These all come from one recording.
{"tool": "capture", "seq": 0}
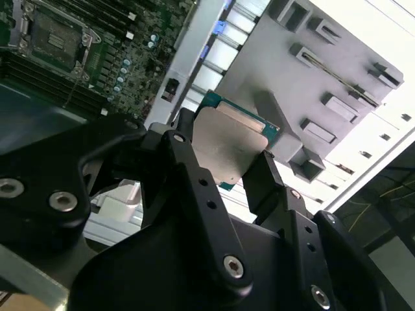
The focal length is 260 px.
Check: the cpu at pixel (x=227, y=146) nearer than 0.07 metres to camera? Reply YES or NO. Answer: NO
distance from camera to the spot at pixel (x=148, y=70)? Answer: 0.348 metres
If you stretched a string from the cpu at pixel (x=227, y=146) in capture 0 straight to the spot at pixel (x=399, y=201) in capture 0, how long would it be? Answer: 1.831 metres
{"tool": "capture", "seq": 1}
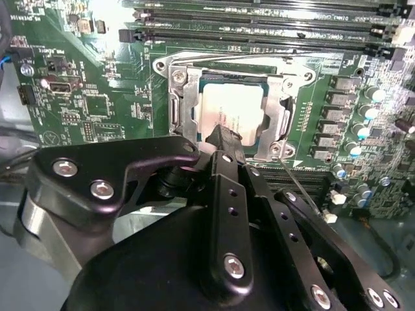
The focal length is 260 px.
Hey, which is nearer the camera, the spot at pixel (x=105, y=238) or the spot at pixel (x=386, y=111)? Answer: the spot at pixel (x=105, y=238)
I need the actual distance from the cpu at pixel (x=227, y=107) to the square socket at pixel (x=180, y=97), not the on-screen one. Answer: 0.032 metres
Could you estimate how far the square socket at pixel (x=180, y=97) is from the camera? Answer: 0.171 metres
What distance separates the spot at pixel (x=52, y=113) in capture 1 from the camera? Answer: 0.184 metres
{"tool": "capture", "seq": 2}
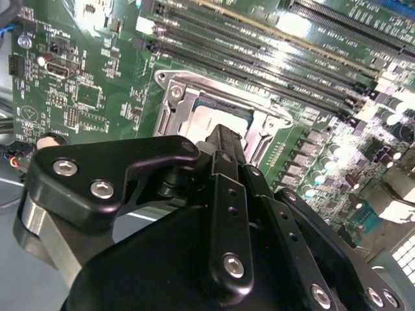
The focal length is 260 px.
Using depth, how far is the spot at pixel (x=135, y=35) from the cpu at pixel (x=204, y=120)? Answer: 0.070 metres
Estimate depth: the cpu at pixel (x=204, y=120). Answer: 0.181 metres
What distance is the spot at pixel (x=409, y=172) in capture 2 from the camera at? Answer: 0.192 metres
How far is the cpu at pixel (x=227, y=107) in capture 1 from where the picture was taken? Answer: 0.169 metres
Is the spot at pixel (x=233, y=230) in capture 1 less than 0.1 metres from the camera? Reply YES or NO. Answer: YES
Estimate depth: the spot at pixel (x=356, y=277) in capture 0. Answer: 0.089 metres
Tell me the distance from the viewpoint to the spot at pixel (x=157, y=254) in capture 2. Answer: 0.065 metres
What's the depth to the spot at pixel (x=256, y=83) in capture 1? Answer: 0.162 metres
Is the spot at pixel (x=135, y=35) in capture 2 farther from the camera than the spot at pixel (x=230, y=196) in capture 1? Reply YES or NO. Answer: YES
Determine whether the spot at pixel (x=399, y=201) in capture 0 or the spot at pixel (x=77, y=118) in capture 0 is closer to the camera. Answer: the spot at pixel (x=77, y=118) in capture 0
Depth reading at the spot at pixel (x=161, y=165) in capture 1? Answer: 0.097 metres
